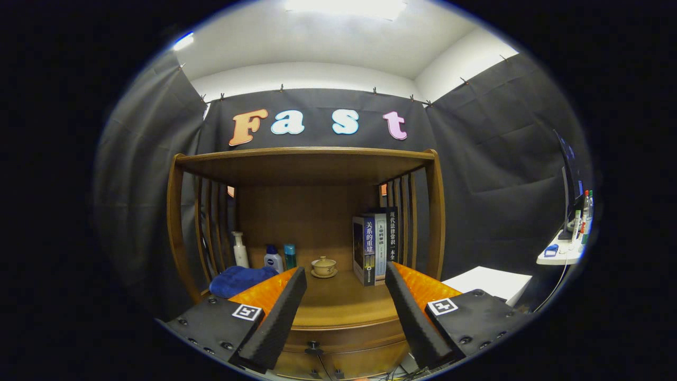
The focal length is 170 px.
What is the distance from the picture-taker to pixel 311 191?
580mm

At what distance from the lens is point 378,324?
24.2 centimetres

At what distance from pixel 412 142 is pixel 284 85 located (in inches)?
48.85

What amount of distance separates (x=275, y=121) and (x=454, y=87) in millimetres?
1641

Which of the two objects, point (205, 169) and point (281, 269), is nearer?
point (205, 169)

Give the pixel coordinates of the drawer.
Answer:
(338,344)

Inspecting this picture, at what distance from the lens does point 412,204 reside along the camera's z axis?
0.38 meters

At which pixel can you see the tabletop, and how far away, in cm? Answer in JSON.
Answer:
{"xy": [338, 309], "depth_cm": 30.8}

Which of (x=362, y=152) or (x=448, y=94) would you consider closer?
(x=362, y=152)

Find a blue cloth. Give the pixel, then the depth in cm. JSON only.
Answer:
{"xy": [239, 280], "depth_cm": 32.8}

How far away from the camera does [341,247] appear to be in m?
0.58

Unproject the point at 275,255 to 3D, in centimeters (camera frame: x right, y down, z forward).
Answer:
(-20.8, 20.2, 47.4)

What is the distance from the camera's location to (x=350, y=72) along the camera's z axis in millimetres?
1370

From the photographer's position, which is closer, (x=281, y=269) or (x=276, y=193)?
(x=281, y=269)

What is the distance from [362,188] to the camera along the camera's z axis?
60.8cm

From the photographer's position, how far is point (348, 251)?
0.58 m

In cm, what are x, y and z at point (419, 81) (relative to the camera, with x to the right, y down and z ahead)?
(93.4, -166.0, 151.6)

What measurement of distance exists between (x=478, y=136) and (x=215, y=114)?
1869mm

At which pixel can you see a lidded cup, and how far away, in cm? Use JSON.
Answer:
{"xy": [323, 266], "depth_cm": 47.9}

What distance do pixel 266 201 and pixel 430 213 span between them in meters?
0.50

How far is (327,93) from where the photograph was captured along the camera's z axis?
1077mm
